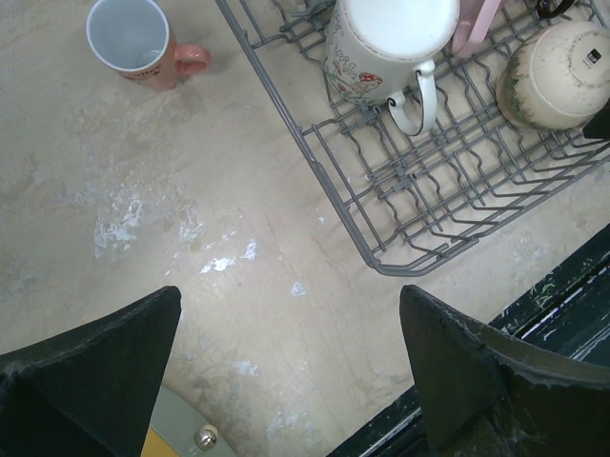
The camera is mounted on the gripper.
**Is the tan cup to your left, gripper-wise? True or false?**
true

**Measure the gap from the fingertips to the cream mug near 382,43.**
24.5 cm

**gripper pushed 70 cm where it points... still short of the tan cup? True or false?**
false

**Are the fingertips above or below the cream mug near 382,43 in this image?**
below

